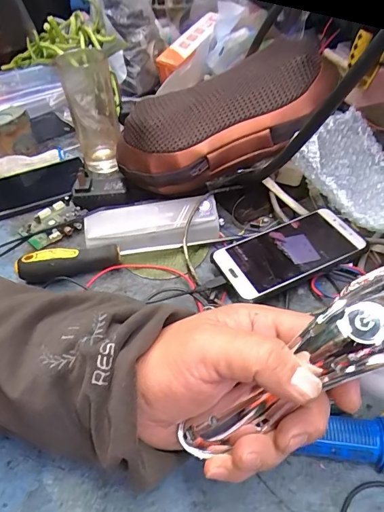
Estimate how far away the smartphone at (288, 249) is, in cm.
41.8
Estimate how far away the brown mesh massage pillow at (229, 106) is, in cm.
45.2
